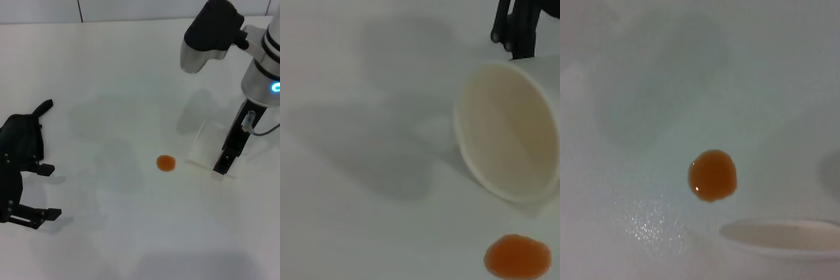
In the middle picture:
Q: does the camera sit more than 34cm from the point at 456,67
A: yep
Q: What's farther from the viewpoint: the whitish plastic cup at 524,131 or the point at 435,90?
A: The point at 435,90 is further away.
Q: Determine the distance from the whitish plastic cup at 524,131 to the point at 341,213. Give it in centimetres. No need to be exact.
A: Close to 10cm.
